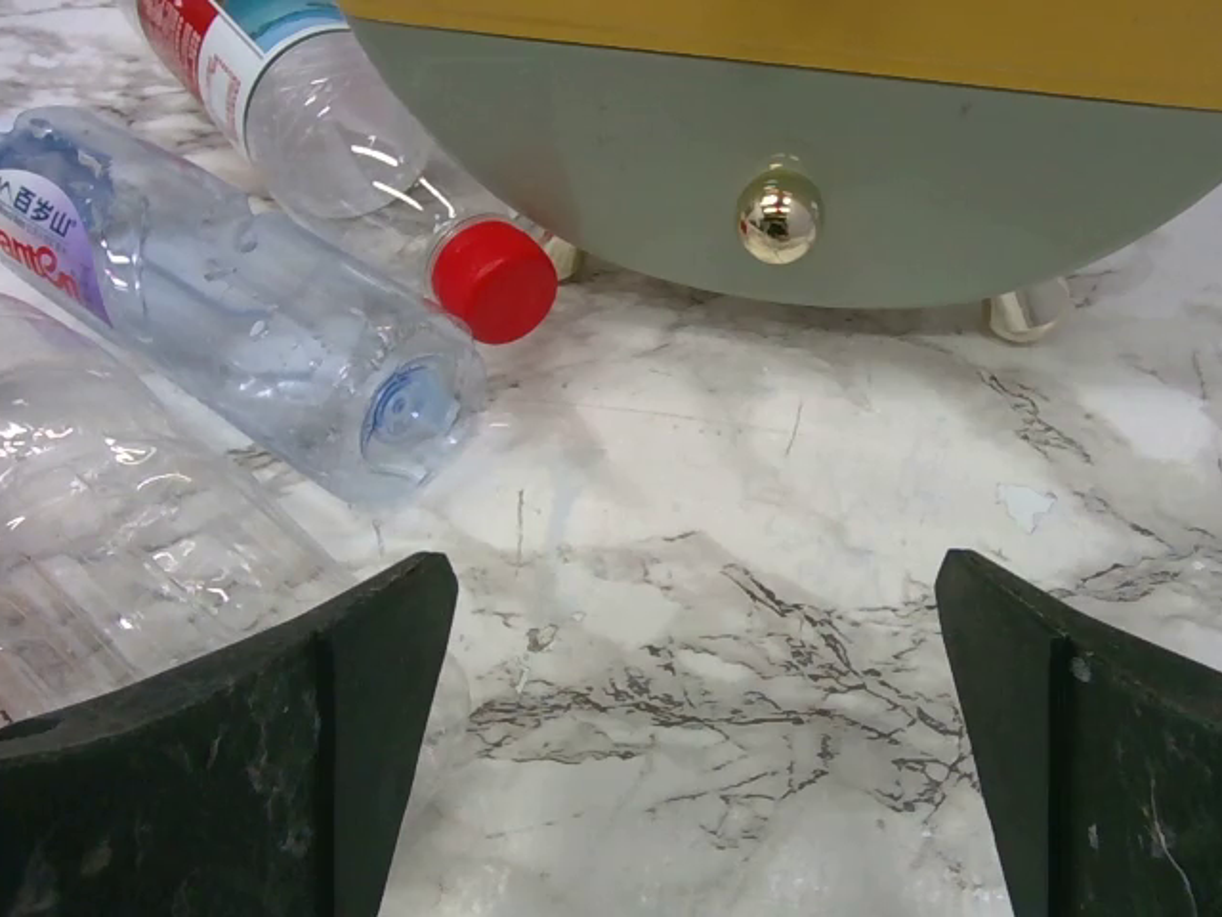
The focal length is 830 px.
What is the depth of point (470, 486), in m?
0.23
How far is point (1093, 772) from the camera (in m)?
0.09
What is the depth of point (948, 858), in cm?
18.5
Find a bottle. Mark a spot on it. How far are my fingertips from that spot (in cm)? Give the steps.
Where the fingertips would meet: at (689, 566), depth ≈ 14.9 cm
Bottle: at (285, 335), depth ≈ 20.7 cm
Ahead = object depth − fingertip depth = 20.7 − 14.9 = 5.8 cm
Right of the fingertips ≈ -10.5 cm
Down from the fingertips ≈ -5.1 cm
Distance = √(ahead² + right² + down²) = √(5.8² + (-10.5)² + (-5.1)²) = 13.0 cm
